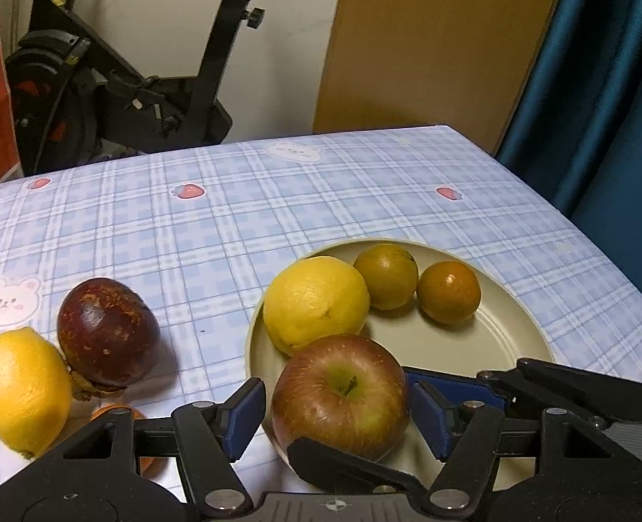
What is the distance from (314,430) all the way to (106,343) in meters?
0.10

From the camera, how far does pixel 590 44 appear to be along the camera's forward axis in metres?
0.39

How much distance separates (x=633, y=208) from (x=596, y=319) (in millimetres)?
211

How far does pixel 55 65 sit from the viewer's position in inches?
27.87

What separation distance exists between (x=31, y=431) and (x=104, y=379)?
0.158 ft

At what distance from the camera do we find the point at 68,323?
5.94 inches

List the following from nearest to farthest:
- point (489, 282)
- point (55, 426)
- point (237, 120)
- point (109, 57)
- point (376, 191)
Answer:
point (55, 426), point (489, 282), point (376, 191), point (109, 57), point (237, 120)

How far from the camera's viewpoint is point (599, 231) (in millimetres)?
420

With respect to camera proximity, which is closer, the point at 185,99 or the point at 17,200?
the point at 17,200

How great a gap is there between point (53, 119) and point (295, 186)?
0.94m

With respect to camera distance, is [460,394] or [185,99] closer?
[460,394]

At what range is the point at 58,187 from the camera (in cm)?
30.6

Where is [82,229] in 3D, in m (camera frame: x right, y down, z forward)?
(-0.196, -0.029, 0.267)

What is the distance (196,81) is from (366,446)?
91.5cm

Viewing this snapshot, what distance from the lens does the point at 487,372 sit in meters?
0.17

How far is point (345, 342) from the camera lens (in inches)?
5.91

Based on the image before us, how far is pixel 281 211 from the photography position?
319 millimetres

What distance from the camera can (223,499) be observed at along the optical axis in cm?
5.5

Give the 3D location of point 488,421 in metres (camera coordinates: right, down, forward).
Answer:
(0.044, 0.041, 0.085)

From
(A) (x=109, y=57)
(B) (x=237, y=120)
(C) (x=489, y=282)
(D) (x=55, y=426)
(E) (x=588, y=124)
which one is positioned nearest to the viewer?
(D) (x=55, y=426)

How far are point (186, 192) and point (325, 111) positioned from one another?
33.1cm

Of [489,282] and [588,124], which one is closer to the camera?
[489,282]

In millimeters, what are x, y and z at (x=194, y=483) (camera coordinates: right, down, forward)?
(-24, 41, 59)
